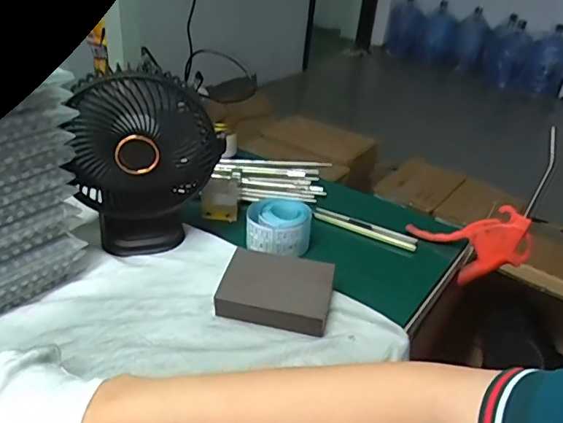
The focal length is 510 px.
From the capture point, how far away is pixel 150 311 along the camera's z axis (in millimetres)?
461

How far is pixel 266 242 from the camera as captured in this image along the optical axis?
531mm

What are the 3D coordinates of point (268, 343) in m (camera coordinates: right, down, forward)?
(-0.011, 0.111, 0.429)

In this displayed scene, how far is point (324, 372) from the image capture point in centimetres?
30.2

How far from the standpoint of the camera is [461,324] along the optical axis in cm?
74.0

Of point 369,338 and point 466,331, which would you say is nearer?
point 369,338

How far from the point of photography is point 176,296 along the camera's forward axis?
0.478 m

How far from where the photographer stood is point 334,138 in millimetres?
1516

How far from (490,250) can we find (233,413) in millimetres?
355

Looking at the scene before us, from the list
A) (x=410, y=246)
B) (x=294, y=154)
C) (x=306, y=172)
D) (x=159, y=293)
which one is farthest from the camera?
(x=294, y=154)

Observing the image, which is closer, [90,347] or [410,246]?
[90,347]

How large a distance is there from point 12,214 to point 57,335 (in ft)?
0.353

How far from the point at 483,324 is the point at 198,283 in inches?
17.42

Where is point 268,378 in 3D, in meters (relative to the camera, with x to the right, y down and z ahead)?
(-0.008, 0.100, 0.308)

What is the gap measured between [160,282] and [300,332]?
145 mm

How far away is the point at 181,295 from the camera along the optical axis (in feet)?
1.576

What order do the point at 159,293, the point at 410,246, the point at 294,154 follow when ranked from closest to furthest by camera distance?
the point at 159,293, the point at 410,246, the point at 294,154

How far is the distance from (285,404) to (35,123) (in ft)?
0.948

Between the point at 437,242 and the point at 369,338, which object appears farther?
the point at 437,242

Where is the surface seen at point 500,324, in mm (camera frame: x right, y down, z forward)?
(305, 158, 713)

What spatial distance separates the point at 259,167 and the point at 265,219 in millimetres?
177

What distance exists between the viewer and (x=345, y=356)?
429 millimetres

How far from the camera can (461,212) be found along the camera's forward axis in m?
1.402
